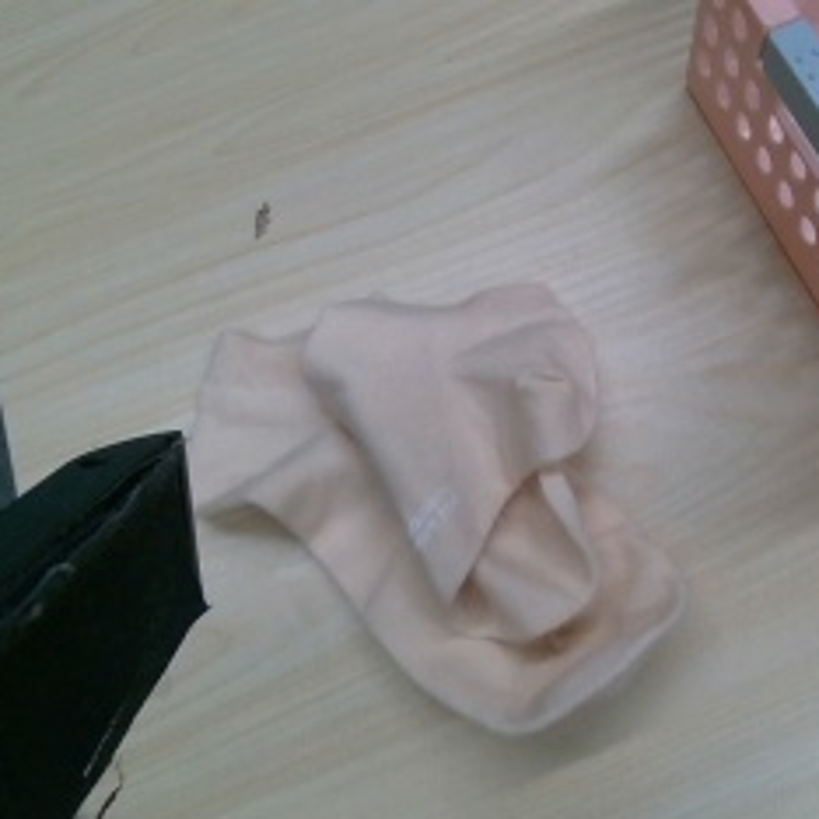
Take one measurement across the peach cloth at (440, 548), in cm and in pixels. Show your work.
True size ~ 15.2 cm
Edges: (349, 306), (509, 732)
Size in the image = sqrt((509 - 349)**2 + (732 - 306)**2) = 455 px
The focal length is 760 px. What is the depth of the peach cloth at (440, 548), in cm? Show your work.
Distance = focal length * true size / size in the image = 760 * 15.2 / 455 = 25.4 cm
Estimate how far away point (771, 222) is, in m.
0.269
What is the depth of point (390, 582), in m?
0.244
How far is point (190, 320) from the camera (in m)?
0.280
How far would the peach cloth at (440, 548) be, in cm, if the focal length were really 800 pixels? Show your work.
Distance = focal length * true size / size in the image = 800 * 15.2 / 455 = 26.7 cm
